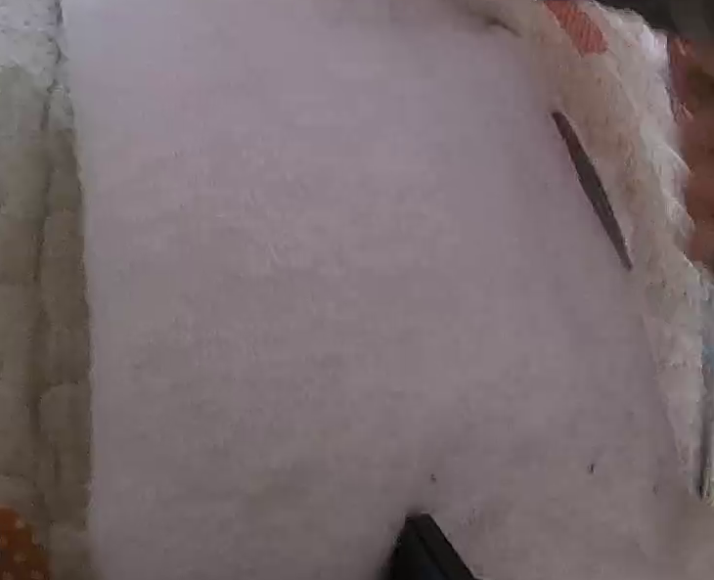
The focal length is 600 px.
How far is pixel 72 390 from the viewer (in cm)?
12.5

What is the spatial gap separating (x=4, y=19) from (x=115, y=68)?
5.6 cm

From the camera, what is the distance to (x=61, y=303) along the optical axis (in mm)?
132

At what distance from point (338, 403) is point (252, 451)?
0.02 meters

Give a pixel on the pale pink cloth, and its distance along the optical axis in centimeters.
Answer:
(328, 290), 14.2 centimeters

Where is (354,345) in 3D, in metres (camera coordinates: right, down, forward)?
(-0.001, 0.013, 0.140)

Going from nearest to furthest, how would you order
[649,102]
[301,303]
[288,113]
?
1. [301,303]
2. [288,113]
3. [649,102]

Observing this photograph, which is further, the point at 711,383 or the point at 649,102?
the point at 649,102

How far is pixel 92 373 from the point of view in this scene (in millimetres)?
125

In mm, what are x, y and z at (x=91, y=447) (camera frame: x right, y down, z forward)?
(-58, 35, 120)

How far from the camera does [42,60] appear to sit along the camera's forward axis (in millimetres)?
160

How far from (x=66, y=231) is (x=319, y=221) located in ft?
0.21

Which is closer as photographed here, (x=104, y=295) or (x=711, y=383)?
(x=104, y=295)

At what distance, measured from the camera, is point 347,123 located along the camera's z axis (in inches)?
6.54

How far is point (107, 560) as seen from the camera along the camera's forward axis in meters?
0.11

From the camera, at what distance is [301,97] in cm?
16.3

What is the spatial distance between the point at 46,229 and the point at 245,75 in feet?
0.23

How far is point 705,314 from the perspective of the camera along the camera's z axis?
36.4 cm
